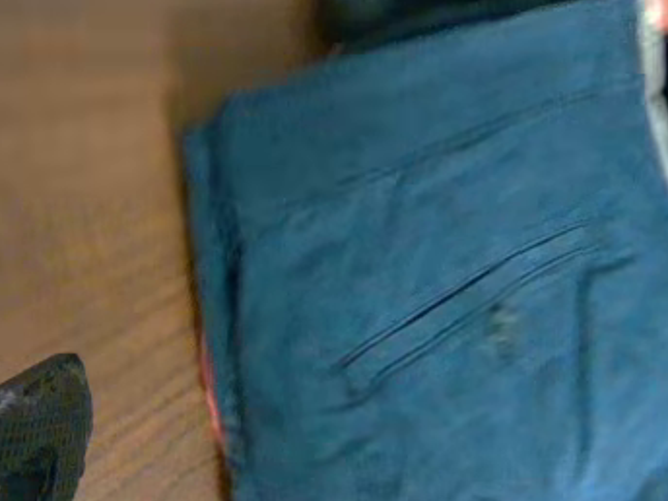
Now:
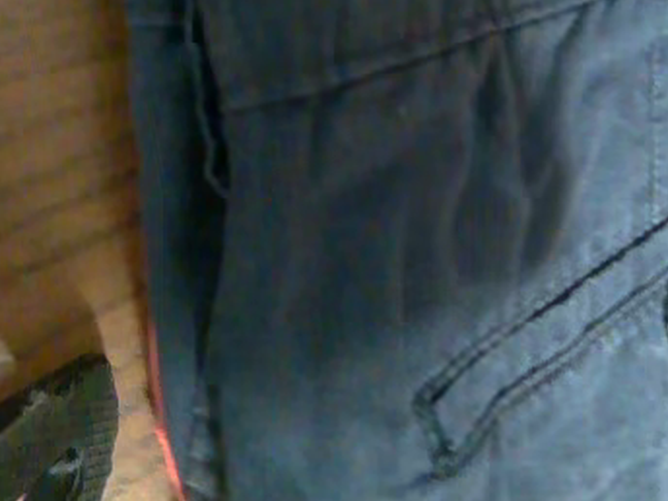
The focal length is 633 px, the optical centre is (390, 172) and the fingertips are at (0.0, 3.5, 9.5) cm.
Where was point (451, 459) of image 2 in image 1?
[356, 397]
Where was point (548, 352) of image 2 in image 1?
[413, 346]
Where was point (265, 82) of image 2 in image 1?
[254, 218]
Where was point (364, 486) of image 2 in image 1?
[309, 409]
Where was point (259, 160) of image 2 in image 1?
[253, 254]
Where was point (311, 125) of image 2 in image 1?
[273, 237]
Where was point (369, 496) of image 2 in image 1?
[312, 414]
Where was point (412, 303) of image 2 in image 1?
[331, 318]
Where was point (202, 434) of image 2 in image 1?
[230, 392]
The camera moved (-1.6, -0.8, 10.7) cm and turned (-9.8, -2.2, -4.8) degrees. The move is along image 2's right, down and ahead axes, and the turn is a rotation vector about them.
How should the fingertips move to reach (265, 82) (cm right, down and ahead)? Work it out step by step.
Same point in image 1: (254, 218)
Lens distortion: small, but the parallax is too slight for a reliable depth
Estimated depth ≈ 9.8 cm
Right of the camera = (x - centre x) × depth / focal length = (265 - 390) × 9.8 / 633 = -1.9 cm
Down from the camera = (y - centre y) × depth / focal length = (82 - 172) × 9.8 / 633 = -1.4 cm
Offset = (right, down, depth) - fingertips = (-1.9, -1.4, 9.8) - (0.0, 3.5, 9.5) = (-1.9, -4.9, 0.3) cm
Between the fingers? no
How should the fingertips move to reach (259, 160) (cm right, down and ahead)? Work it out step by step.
Same point in image 1: (253, 254)
Lens distortion: small, but the parallax is too slight for a reliable depth
Estimated depth ≈ 9.9 cm
Right of the camera = (x - centre x) × depth / focal length = (259 - 390) × 9.9 / 633 = -2.0 cm
Down from the camera = (y - centre y) × depth / focal length = (160 - 172) × 9.9 / 633 = -0.2 cm
Offset = (right, down, depth) - fingertips = (-2.0, -0.2, 9.9) - (0.0, 3.5, 9.5) = (-2.0, -3.7, 0.4) cm
Between the fingers? no
